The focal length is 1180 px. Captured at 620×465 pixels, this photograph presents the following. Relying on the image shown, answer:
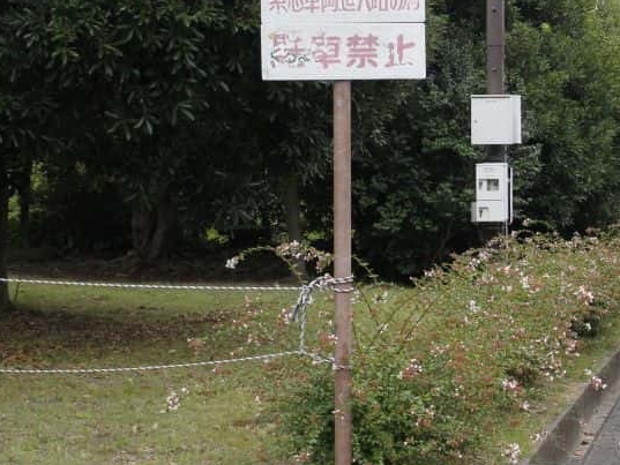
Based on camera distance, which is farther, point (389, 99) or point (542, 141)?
point (542, 141)

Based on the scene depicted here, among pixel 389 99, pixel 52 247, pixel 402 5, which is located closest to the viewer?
pixel 402 5

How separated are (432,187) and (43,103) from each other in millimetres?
13670

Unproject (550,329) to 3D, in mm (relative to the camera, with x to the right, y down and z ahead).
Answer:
(1936, 780, 9496)

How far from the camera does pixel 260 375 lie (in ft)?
24.3

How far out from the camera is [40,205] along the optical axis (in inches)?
1139

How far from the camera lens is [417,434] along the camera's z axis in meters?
6.33

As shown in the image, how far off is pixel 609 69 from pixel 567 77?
2.68 metres

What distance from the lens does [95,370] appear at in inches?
411

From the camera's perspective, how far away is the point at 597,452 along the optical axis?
27.3 ft

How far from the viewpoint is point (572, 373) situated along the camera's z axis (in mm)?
10740

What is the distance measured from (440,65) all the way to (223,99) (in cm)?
1330

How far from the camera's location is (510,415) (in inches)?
332

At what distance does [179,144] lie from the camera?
1123 cm

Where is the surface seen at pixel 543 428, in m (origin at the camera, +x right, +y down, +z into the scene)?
(1.62, 1.36, 8.21)

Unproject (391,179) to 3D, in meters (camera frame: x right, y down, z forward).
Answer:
(1.63, -1.06, 23.28)

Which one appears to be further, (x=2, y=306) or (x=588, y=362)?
(x=2, y=306)

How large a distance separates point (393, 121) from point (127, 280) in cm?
595

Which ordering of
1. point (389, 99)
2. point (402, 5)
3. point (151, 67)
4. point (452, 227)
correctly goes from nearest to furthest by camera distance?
point (402, 5)
point (151, 67)
point (389, 99)
point (452, 227)

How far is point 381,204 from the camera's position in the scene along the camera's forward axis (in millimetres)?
23351

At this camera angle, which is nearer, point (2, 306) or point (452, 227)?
point (2, 306)

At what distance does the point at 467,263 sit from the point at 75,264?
57.3 feet

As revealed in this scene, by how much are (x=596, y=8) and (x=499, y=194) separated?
2072cm
